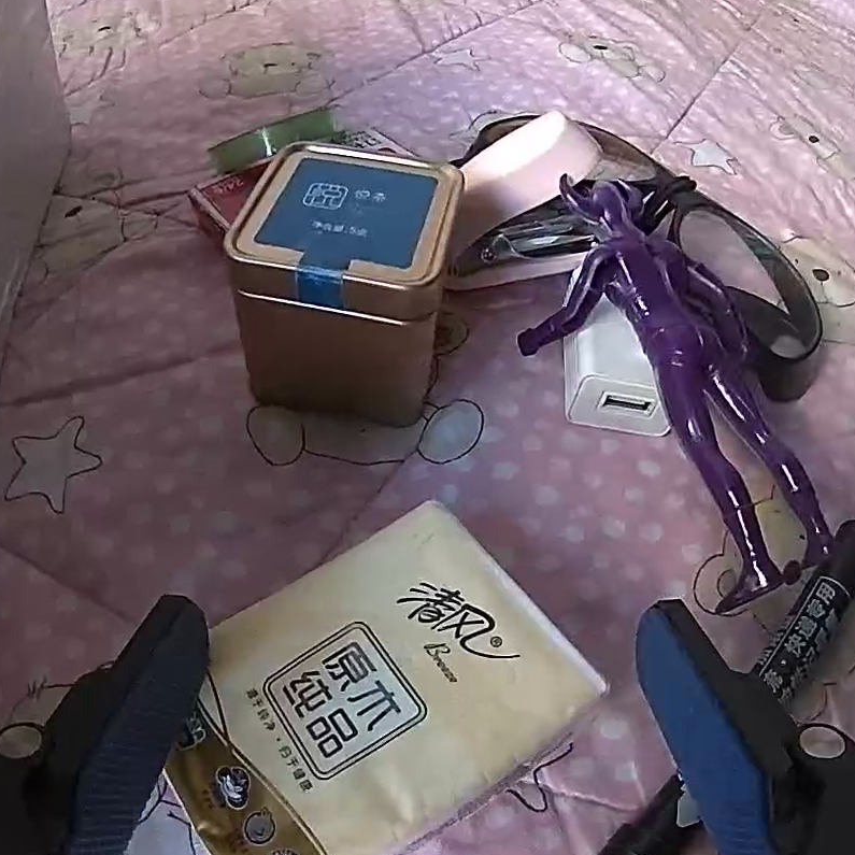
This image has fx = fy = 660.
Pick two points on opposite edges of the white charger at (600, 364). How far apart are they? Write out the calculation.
True size ~ 3.2 cm
Endpoints: (587, 319), (621, 433)
Size in the image = sqrt((621 - 587)**2 + (433 - 319)**2) = 119 px
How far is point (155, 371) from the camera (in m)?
0.171
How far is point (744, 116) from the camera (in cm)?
28.7
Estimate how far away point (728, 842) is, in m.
0.068
